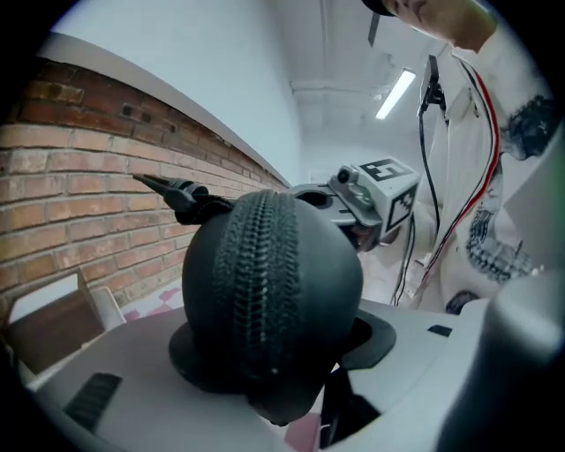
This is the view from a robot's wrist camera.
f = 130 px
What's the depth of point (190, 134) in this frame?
~0.437 metres
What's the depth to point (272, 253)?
~0.070 metres
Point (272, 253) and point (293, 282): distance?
~0.018 metres
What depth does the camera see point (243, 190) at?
~0.960 metres
